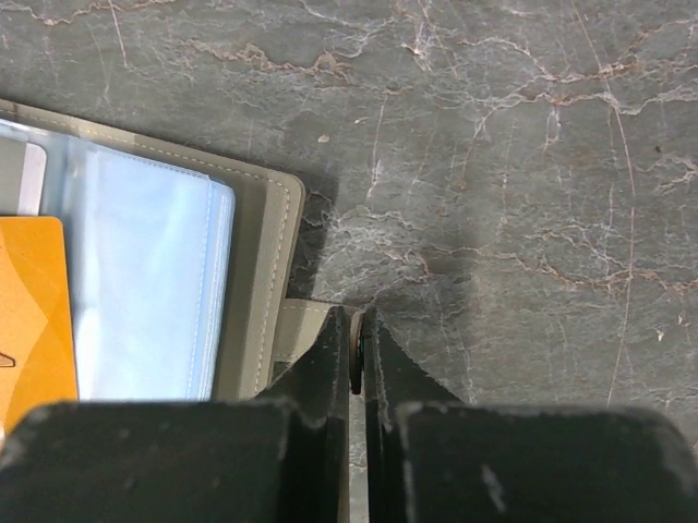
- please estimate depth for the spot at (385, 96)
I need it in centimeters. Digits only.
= 14.3
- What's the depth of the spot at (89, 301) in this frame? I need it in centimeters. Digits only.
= 15.8
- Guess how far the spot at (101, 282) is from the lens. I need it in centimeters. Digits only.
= 15.6
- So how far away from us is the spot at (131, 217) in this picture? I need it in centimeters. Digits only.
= 15.1
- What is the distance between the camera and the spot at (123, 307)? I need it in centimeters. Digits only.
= 15.7
